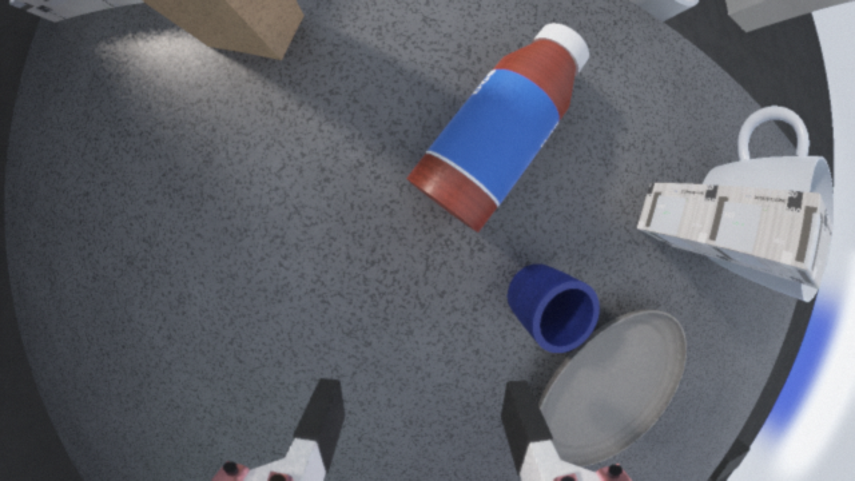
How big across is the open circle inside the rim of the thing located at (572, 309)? ~3.1cm
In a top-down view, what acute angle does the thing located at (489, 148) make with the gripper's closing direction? ~54 deg
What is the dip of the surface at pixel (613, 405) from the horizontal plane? ~0 deg
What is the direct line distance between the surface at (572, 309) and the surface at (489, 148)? ~10.2cm
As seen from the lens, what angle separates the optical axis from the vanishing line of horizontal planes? ~79 deg
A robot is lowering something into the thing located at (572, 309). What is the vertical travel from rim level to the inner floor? ~3.9cm
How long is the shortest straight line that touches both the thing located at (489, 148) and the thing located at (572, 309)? ~4.0cm
